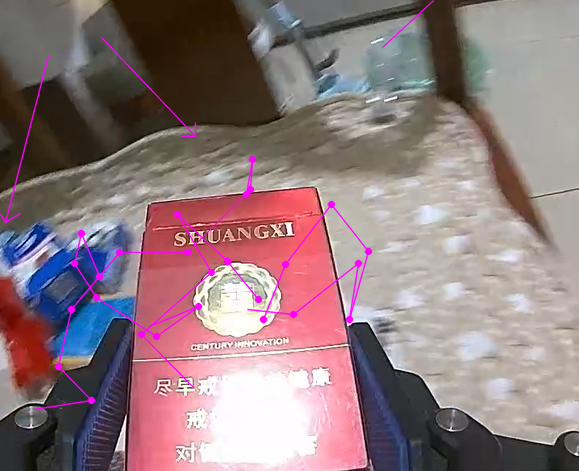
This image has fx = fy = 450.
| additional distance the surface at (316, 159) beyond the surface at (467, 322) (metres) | 0.138 |
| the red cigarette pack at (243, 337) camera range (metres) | 0.107 |
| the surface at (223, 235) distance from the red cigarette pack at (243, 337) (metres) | 0.032 |
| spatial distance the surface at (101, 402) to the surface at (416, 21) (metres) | 1.577 |
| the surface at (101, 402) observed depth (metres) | 0.081 |
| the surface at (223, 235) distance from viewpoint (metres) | 0.125 |
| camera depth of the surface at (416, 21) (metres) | 1.380 |
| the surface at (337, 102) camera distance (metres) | 0.369 |
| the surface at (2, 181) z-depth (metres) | 0.404 |
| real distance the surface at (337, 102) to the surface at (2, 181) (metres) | 0.349 |
